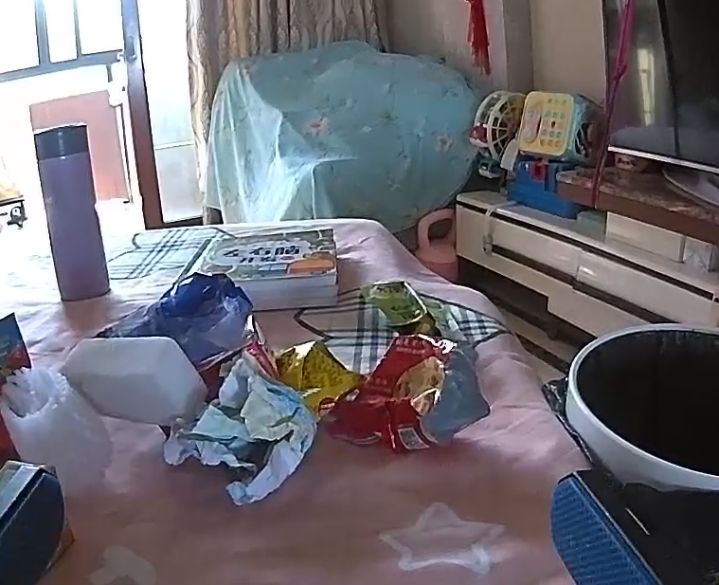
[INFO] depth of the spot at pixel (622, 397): 0.41 m
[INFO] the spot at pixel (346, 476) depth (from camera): 0.32 m
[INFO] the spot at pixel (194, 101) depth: 2.40 m
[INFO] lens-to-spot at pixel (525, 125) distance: 1.66 m
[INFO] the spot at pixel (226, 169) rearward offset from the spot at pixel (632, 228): 1.03 m
